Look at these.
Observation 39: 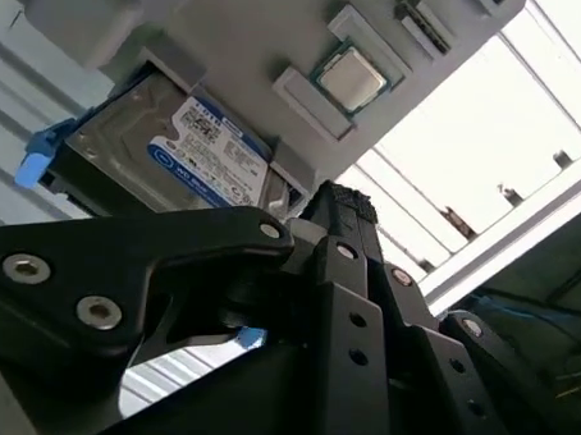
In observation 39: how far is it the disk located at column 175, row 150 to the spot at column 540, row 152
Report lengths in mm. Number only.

242

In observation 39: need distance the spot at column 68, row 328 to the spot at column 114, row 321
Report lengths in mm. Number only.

6

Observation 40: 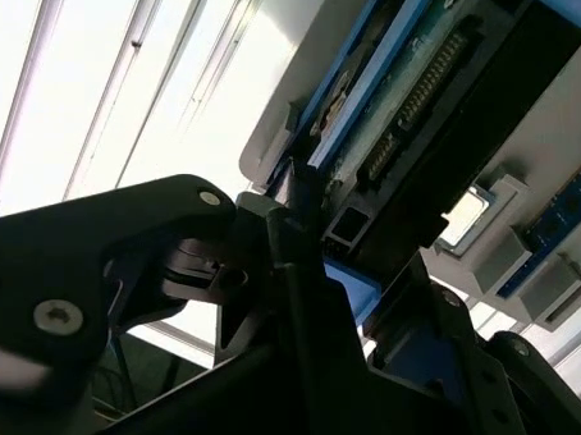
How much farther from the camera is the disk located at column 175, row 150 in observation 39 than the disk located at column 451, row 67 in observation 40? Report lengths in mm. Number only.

133

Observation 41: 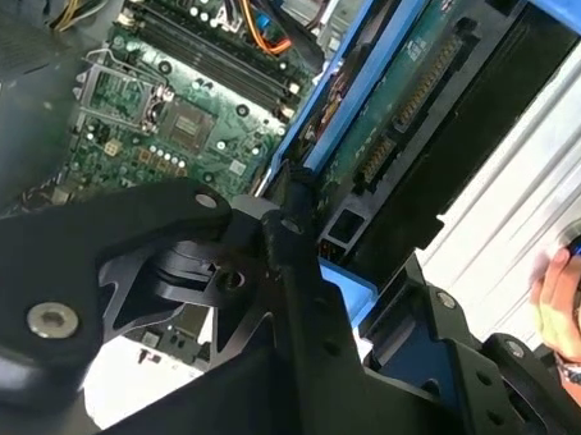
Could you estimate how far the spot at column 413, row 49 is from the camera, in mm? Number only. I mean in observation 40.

129

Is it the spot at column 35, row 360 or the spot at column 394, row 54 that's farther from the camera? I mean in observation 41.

spot at column 394, row 54

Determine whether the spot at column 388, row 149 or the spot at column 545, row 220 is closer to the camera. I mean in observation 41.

spot at column 388, row 149

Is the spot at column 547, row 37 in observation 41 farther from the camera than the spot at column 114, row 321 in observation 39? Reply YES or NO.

YES

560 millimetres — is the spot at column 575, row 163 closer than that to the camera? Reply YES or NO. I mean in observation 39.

YES

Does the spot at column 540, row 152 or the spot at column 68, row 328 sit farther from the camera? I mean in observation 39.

spot at column 540, row 152

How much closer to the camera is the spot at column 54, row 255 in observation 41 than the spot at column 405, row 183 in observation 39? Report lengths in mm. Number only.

276

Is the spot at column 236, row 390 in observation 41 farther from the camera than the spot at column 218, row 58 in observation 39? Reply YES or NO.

NO

